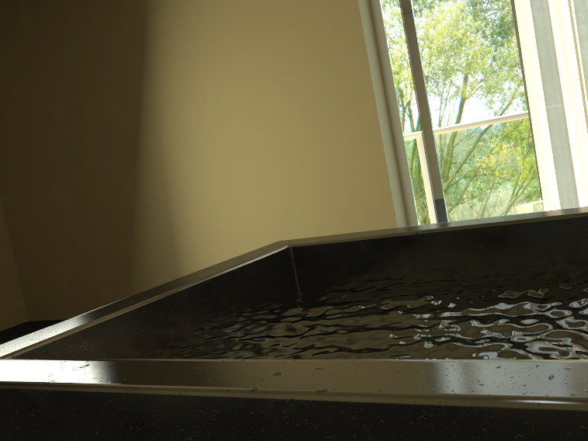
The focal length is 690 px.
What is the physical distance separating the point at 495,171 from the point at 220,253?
1.92 meters

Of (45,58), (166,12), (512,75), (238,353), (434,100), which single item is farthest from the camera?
(45,58)

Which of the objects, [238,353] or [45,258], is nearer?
[238,353]

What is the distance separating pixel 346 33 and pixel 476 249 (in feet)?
8.89

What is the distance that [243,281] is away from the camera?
161 centimetres

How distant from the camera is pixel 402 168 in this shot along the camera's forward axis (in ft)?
13.6

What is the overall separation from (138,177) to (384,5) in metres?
2.15

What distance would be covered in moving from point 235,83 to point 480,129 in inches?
62.0

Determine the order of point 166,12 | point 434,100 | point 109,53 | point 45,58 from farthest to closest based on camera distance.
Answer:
point 45,58 → point 109,53 → point 166,12 → point 434,100

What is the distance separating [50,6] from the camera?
17.0 ft

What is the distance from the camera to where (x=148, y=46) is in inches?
188

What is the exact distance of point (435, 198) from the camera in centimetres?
408

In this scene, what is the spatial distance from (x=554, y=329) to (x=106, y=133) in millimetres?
4505

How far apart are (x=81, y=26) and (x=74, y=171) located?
3.62 feet

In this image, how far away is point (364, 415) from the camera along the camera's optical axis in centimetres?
62

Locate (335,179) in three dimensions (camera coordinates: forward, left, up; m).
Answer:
(4.20, -0.25, 0.25)

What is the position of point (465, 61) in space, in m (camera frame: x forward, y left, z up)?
(3.85, -0.95, 0.88)

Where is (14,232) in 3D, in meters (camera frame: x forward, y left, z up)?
(5.87, 2.40, -0.10)

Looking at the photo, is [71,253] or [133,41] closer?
[133,41]

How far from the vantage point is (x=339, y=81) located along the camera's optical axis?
408cm

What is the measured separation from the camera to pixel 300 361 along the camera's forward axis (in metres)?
0.75

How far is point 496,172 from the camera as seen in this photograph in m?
3.87

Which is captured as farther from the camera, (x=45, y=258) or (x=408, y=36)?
(x=45, y=258)
